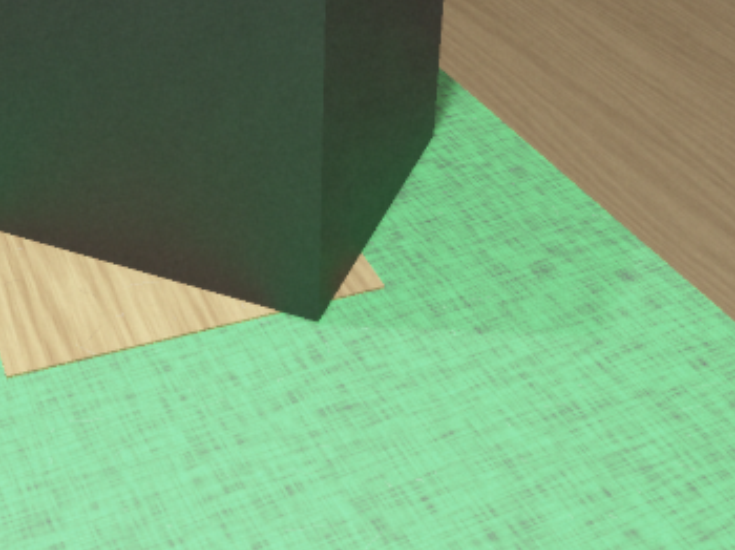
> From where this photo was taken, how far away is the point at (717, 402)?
Approximately 706 mm
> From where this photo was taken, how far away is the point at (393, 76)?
Approximately 757 mm
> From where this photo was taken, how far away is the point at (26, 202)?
Approximately 763 mm
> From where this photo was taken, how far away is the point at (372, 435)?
Approximately 675 mm
